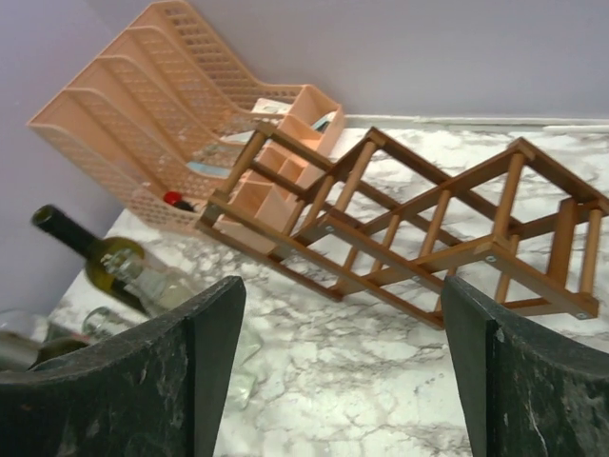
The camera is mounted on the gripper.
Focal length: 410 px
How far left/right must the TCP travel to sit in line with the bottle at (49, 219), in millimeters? left by 321
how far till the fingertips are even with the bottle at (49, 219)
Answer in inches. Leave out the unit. 8.1
